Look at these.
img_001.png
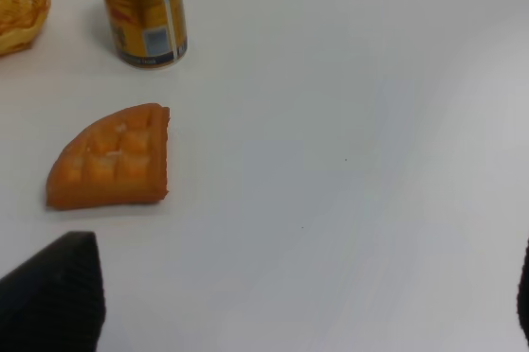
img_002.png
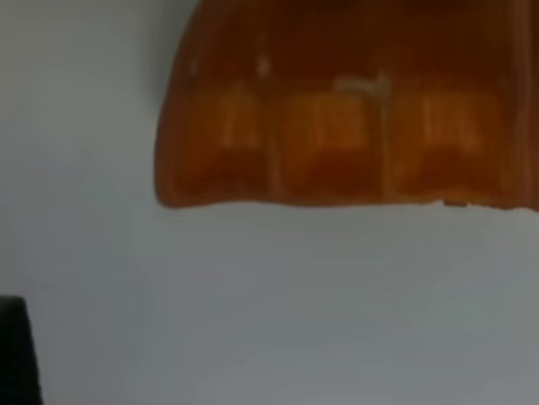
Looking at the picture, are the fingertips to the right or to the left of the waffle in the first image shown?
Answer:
right
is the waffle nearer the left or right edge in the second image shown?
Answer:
right
